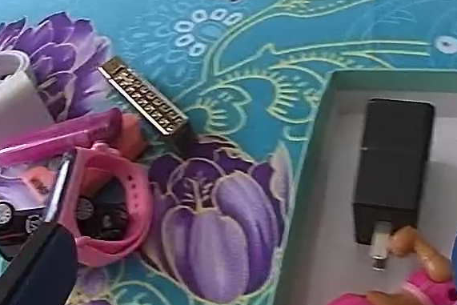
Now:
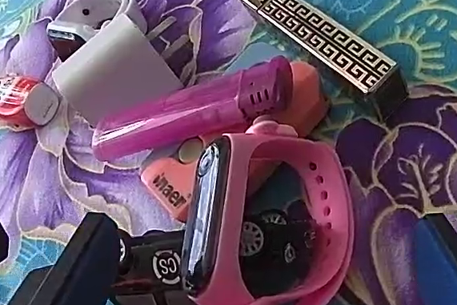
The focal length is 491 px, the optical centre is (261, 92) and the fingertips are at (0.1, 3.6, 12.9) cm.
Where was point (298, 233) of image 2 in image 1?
[115, 211]
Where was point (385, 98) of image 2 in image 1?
[182, 142]
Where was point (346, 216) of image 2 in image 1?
[148, 208]
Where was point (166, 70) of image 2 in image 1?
[46, 114]
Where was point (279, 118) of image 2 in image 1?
[111, 144]
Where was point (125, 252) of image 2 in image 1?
[8, 220]
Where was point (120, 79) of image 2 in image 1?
[14, 116]
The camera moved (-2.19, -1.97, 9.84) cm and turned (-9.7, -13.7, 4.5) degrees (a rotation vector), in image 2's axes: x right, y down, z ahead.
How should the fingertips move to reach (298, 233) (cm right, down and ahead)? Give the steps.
Same point in image 1: (115, 211)
Lens distortion: noticeable, but triangulation still works here
Corrected for the turn = (115, 211) rotated by (9.7, 13.7, -4.5) degrees = (245, 128)
Shift in y = 128 − 233 = -105 px
Pixels from centre = 128 − 92 = 36 px
Depth = (focal length × move down − pixels from centre × move ahead) ÷ shift = (491 × (-1.97) − 36 × 9.84) ÷ (-105) = (-967.27 − 354.24) ÷ (-105) = -1321.51 ÷ (-105) = 12.6 cm
Right of the camera = (x − centre x) × depth ÷ focal length = (298 − 261) × 12.6 ÷ 491 = 0.9 cm
Down from the camera = (y − centre y) × depth ÷ focal length = (233 − 92) × 12.6 ÷ 491 = 3.6 cm
From the fingertips = (right, down, depth) − fingertips = (0.9, 3.6, 12.6) − (0.1, 3.6, 12.9) = (0.8, 0.0, -0.3) cm
Between the fingers? yes
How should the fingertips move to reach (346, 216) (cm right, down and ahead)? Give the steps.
Same point in image 1: (148, 208)
Lens distortion: small
Corrected for the turn = (148, 208) rotated by (9.7, 13.7, -4.5) degrees = (275, 124)
Shift in y = 124 − 216 = -92 px
Pixels from centre = 124 − 92 = 32 px
Depth = (focal length × move down − pixels from centre × move ahead) ÷ shift = (491 × (-1.97) − 32 × 9.84) ÷ (-92) = (-967.27 − 314.88) ÷ (-92) = -1282.15 ÷ (-92) = 13.9 cm
Right of the camera = (x − centre x) × depth ÷ focal length = (346 − 261) × 13.9 ÷ 491 = 2.4 cm
Down from the camera = (y − centre y) × depth ÷ focal length = (216 − 92) × 13.9 ÷ 491 = 3.5 cm
From the fingertips = (right, down, depth) − fingertips = (2.4, 3.5, 13.9) − (0.1, 3.6, 12.9) = (2.3, -0.1, 1.0) cm
Between the fingers? maybe
